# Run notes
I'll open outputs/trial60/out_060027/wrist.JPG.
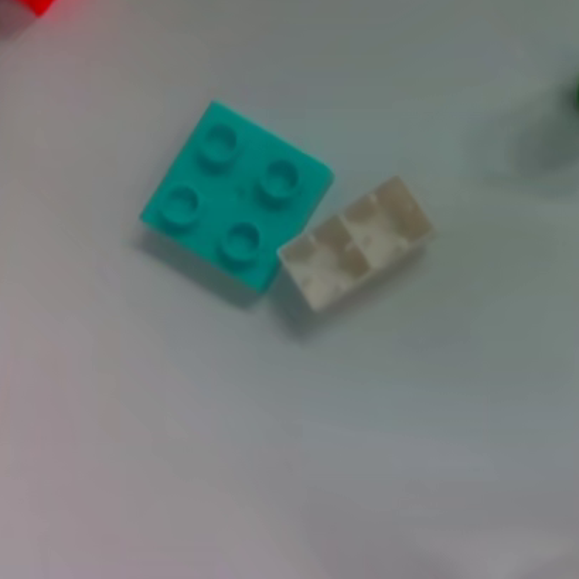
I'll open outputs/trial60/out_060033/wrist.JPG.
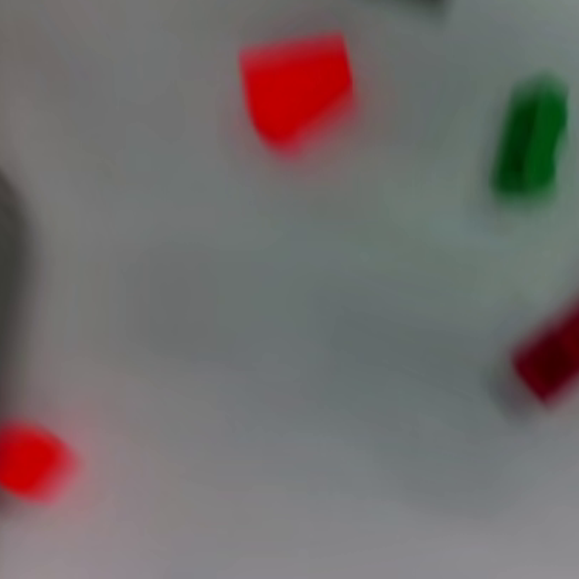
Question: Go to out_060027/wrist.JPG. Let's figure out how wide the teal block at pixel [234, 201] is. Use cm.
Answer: 3.1 cm

